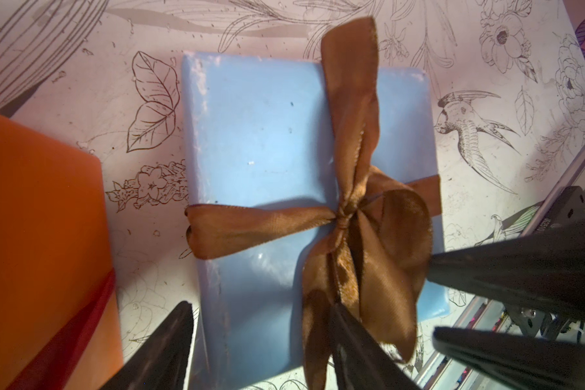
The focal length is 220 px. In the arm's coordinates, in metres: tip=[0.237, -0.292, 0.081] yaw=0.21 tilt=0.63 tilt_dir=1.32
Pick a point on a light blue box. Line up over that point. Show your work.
Light blue box: at (264, 135)
Spot straight below the gripper: (263, 315)
Offset right in the picture ≈ -0.002 m
Offset up in the picture ≈ 0.072 m
Picture right, in the arm's axes = (cos(yaw), sin(yaw)) = (cos(0.21), sin(0.21)) = (0.978, 0.208)
Picture up, in the arm's axes = (-sin(yaw), cos(yaw)) = (-0.208, 0.978)
Move = offset right × picture right + offset up × picture up = -0.002 × (0.978, 0.208) + 0.072 × (-0.208, 0.978) = (-0.017, 0.070) m
Goal = tip + move = (0.237, -0.292) + (-0.017, 0.070) = (0.220, -0.222) m
Distance to move = √((-0.017)² + 0.070²) = 0.072 m
Lined up before moving (within 0.02 m)? 0.072 ≥ 0.02, so no
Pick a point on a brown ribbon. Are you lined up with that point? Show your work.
Brown ribbon: at (352, 111)
Spot straight below the gripper: (263, 315)
Offset right in the picture ≈ 0.034 m
Offset up in the picture ≈ 0.081 m
Picture right, in the arm's axes = (cos(yaw), sin(yaw)) = (cos(0.21), sin(0.21)) = (0.978, 0.208)
Picture up, in the arm's axes = (-sin(yaw), cos(yaw)) = (-0.208, 0.978)
Move = offset right × picture right + offset up × picture up = 0.034 × (0.978, 0.208) + 0.081 × (-0.208, 0.978) = (0.016, 0.086) m
Goal = tip + move = (0.237, -0.292) + (0.016, 0.086) = (0.253, -0.206) m
Distance to move = √(0.016² + 0.086²) = 0.087 m
Lined up (within 0.02 m)? 0.087 ≥ 0.02, so no
